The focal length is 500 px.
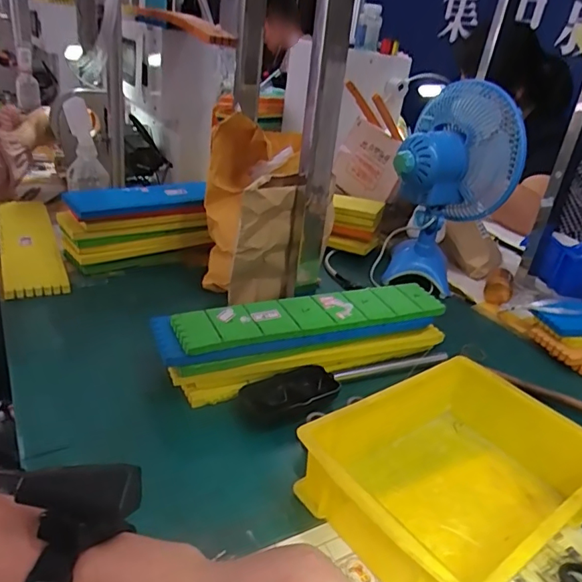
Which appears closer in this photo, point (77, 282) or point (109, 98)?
point (77, 282)

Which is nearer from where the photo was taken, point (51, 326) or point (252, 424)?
point (252, 424)

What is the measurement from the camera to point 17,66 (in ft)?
5.425

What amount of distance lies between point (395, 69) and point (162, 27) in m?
0.517

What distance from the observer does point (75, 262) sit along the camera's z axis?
2.382ft

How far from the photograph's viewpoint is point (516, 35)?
4.026ft

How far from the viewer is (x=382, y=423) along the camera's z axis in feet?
1.600

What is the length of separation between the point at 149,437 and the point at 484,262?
688 millimetres

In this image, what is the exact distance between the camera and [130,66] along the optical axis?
109.6cm

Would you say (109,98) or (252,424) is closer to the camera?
(252,424)

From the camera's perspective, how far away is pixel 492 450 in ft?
1.702

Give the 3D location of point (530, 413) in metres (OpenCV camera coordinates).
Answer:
(0.236, 0.120, 0.490)

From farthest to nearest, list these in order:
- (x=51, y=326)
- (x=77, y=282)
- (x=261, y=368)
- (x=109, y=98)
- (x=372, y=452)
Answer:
1. (x=109, y=98)
2. (x=77, y=282)
3. (x=51, y=326)
4. (x=261, y=368)
5. (x=372, y=452)

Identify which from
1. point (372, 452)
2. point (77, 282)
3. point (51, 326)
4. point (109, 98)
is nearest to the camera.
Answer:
point (372, 452)

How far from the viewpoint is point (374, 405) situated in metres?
0.467

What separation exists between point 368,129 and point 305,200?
475mm

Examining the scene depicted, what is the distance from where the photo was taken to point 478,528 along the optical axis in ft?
1.396

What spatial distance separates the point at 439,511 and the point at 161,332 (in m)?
0.325

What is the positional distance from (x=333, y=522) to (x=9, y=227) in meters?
0.696

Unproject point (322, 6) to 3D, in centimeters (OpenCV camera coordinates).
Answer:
(3.2, -28.9, 50.6)

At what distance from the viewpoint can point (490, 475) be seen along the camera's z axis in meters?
0.485

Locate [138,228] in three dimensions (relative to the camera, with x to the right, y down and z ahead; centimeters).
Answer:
(-23.0, -9.4, 75.1)

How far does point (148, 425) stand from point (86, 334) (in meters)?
0.166
